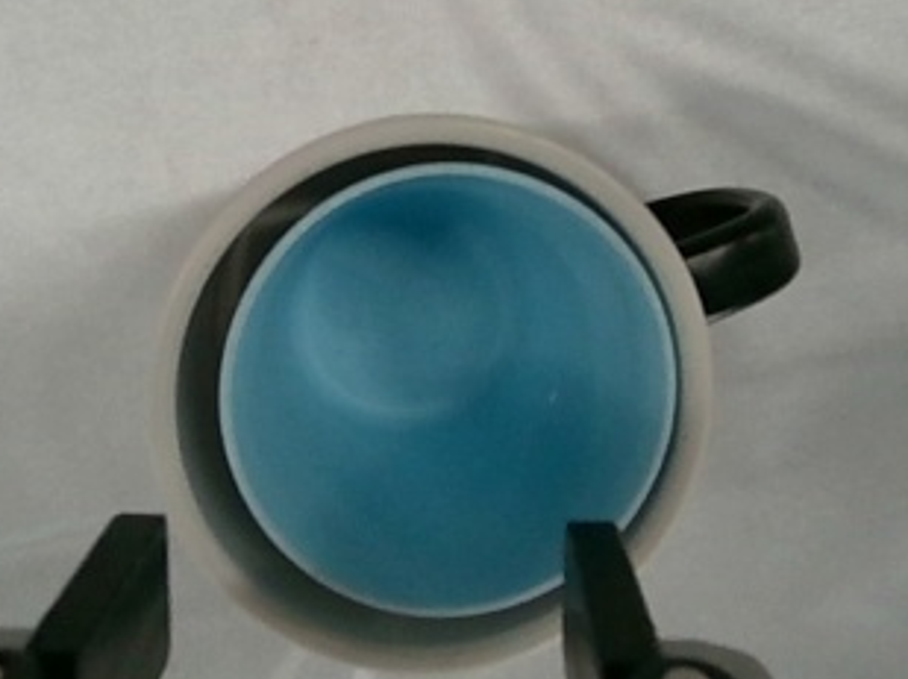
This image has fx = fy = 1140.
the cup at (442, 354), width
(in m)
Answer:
0.092 m
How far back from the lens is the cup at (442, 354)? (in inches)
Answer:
10.3 in
